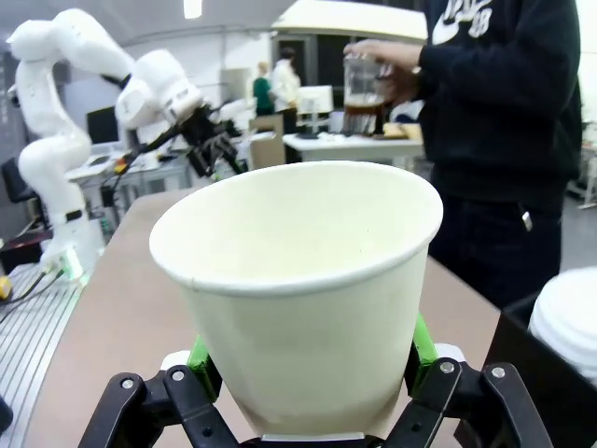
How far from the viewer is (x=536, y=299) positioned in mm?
195

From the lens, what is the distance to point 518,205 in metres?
0.453

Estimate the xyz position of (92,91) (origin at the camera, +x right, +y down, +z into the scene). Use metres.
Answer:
(-3.670, -2.471, 4.965)

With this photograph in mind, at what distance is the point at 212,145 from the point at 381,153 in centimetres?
139.6

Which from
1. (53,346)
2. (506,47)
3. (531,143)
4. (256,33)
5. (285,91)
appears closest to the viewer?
(506,47)

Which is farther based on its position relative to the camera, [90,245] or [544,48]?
[90,245]

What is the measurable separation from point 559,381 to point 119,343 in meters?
0.455

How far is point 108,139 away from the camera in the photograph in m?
2.811

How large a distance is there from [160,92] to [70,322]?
1.558 feet

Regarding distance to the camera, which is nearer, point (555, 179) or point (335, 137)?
point (555, 179)

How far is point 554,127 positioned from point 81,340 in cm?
73.6

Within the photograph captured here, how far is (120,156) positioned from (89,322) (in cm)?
264.0

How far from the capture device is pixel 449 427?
254 mm

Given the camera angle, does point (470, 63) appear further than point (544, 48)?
Yes

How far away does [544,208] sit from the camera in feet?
1.435

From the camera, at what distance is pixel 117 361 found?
352 mm

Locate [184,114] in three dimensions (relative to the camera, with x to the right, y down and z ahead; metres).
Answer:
(-0.228, -0.232, 0.630)

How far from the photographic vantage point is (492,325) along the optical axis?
37.8cm

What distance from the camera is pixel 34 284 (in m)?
0.694

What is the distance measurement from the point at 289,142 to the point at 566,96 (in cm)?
173.4

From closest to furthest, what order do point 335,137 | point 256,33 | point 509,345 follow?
point 509,345
point 335,137
point 256,33

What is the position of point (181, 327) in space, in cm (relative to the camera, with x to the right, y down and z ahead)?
(-15.4, 12.7, 41.9)

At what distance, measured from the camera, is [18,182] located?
6.936 feet
